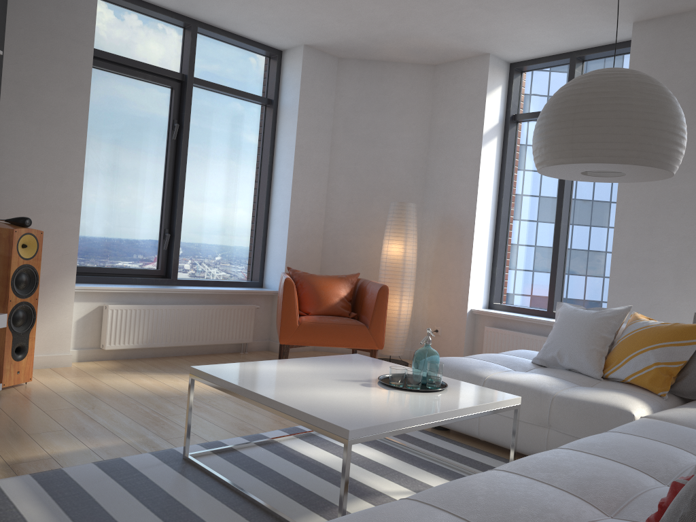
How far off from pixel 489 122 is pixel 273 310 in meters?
2.76

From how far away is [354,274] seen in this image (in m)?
5.49

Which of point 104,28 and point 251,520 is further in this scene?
point 104,28

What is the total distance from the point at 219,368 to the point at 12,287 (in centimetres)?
175

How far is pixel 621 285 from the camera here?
15.2 ft

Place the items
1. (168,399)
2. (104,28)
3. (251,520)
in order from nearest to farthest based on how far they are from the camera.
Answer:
(251,520)
(168,399)
(104,28)

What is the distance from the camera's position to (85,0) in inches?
175

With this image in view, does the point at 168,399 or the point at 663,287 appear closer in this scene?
the point at 168,399

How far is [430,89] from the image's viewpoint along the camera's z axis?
611 cm

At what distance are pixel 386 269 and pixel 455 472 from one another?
2878 mm

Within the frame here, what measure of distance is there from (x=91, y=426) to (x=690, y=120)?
14.5ft

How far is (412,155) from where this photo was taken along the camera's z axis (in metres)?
6.12

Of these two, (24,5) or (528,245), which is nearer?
(24,5)

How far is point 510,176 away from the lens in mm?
5912

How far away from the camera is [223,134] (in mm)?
5827

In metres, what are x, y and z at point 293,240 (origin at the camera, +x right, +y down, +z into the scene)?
(-0.53, -0.20, 5.91)

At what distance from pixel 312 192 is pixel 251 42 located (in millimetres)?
1547

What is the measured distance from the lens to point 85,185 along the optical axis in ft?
16.3

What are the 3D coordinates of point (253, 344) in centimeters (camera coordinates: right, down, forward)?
(-92, 81, 583)

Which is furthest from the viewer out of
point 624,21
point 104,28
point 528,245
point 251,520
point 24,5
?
point 528,245

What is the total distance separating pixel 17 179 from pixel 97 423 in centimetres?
197

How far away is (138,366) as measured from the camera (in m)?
4.76

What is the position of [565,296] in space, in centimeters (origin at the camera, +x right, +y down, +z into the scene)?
(197, 32, 545)
